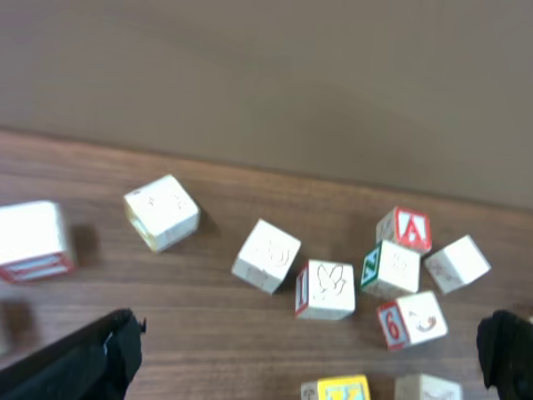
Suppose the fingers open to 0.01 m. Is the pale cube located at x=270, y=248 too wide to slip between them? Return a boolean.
true

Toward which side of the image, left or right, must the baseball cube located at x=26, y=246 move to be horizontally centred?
right

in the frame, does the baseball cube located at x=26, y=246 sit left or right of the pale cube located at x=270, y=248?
left

